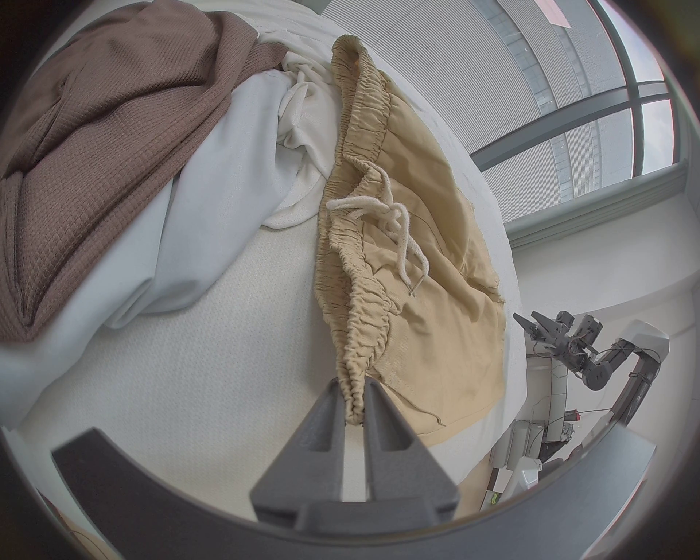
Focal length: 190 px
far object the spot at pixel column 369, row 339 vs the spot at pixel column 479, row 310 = spot at pixel column 479, row 310
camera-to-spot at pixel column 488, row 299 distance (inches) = 10.6
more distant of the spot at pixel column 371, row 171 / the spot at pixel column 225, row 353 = spot at pixel column 371, row 171
